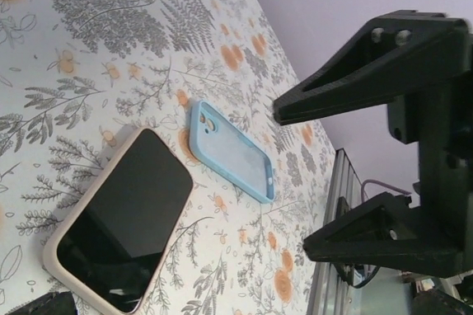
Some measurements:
> What's farther from the viewpoint: the phone @ [104, 254] or the light-blue case? Reply in plain English.
Between the phone @ [104, 254] and the light-blue case, the object deeper in the scene is the light-blue case.
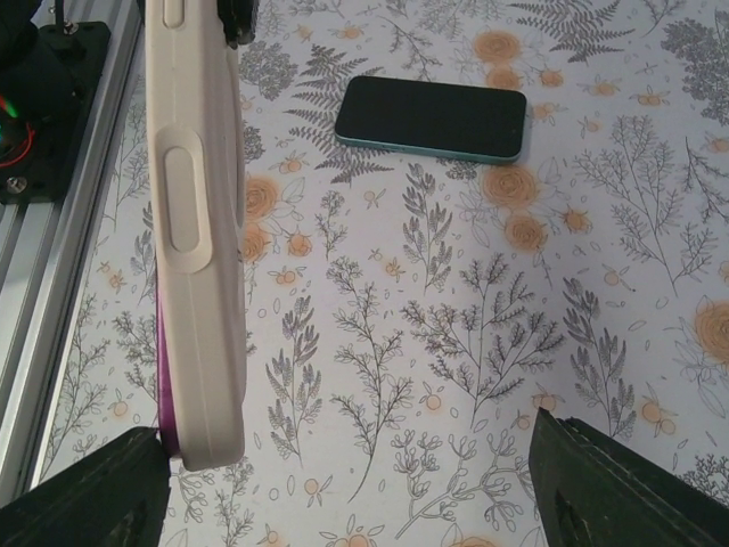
> What's farther from the viewpoint: the phone or the beige case? Reply in plain English.
Between the phone and the beige case, the object deeper in the scene is the phone.
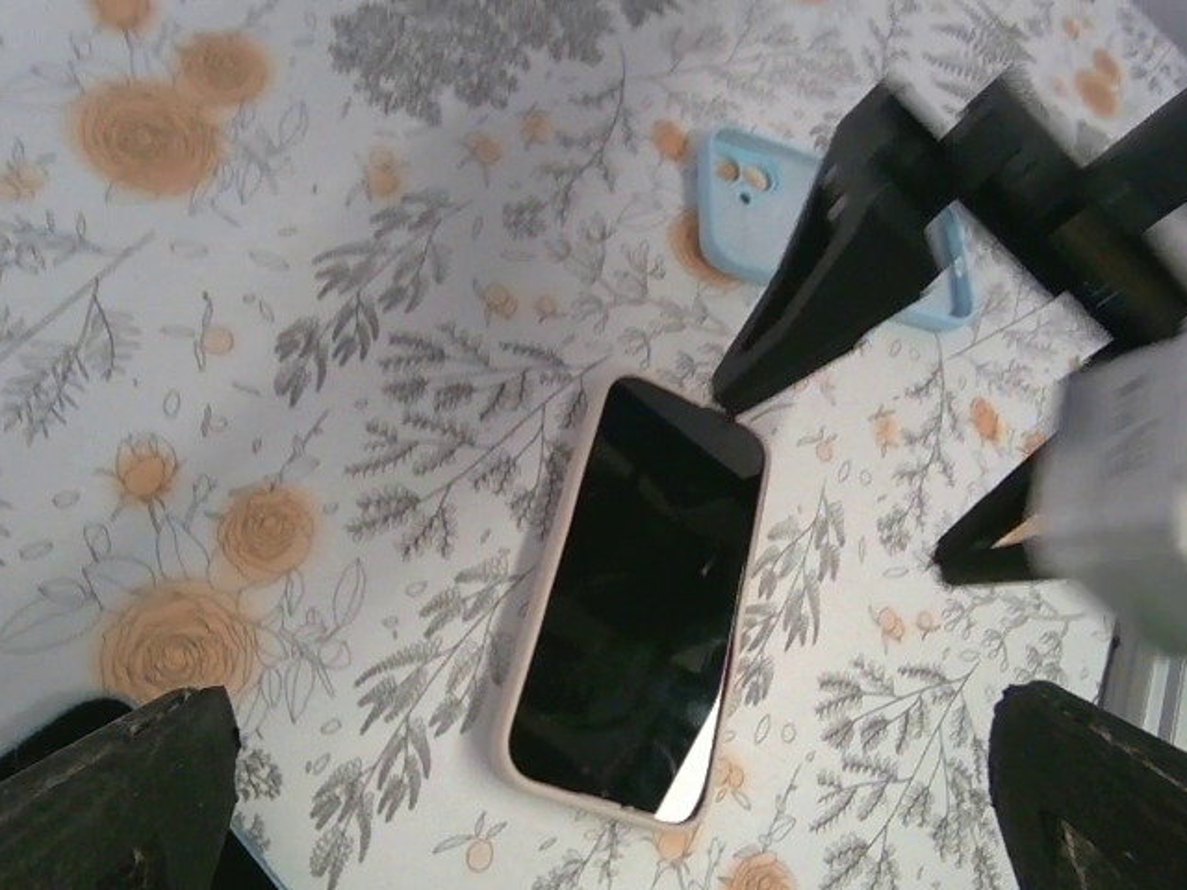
> What's farther from the viewpoint: the cream case @ [583, 801] or the light-blue case @ [752, 167]? Reply in plain English.
Between the cream case @ [583, 801] and the light-blue case @ [752, 167], the object deeper in the scene is the light-blue case.
